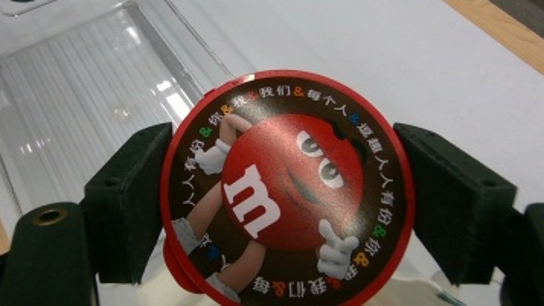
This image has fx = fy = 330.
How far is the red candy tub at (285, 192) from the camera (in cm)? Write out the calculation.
Actual span: about 5.6 cm
Edge pixels: (162, 187), (412, 187)
Span in the image = 412 - 162 = 250 px
Depth = focal length * actual span / span in the image = 330 * 5.6 / 250 = 7.4 cm
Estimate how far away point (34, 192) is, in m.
0.26
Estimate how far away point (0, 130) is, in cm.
28.8
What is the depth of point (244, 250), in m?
0.07
